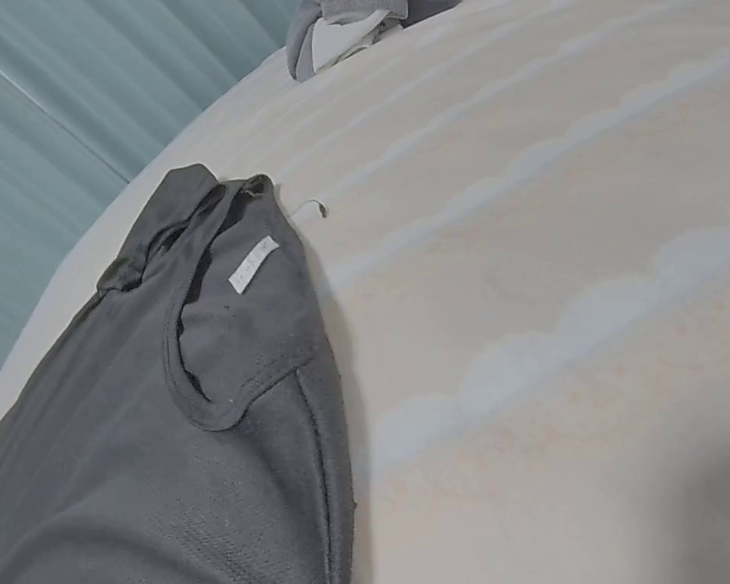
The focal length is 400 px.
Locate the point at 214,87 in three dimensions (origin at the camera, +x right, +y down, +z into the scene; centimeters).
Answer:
(-54.1, -79.9, 142.8)

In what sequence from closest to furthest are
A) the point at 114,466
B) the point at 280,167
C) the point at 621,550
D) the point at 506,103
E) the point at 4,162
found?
the point at 621,550
the point at 114,466
the point at 506,103
the point at 280,167
the point at 4,162

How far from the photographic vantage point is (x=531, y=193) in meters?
0.137

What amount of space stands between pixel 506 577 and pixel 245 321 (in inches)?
5.28

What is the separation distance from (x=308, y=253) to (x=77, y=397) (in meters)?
0.208

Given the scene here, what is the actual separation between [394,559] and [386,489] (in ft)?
0.058

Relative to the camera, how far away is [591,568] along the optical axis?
2.26 inches

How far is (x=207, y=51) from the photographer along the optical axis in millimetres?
1346

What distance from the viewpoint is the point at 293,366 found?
12.5 cm

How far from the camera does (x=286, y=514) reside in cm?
9.4

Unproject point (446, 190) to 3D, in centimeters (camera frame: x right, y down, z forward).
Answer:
(3.3, -4.1, 16.4)

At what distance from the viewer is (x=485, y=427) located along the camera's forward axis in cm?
8.9

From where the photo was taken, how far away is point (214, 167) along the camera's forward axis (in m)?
0.426

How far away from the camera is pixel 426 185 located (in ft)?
0.572

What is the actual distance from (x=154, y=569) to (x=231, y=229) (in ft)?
0.628

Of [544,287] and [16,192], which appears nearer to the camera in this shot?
[544,287]

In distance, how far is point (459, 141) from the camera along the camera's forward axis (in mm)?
185

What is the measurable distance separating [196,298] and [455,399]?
0.538ft

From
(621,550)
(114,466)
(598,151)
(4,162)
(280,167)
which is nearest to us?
(621,550)

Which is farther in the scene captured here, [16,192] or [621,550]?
[16,192]

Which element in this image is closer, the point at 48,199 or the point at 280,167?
the point at 280,167

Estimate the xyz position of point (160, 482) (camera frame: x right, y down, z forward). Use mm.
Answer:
(-78, 69, 127)

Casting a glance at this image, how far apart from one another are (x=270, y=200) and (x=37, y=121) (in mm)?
1719
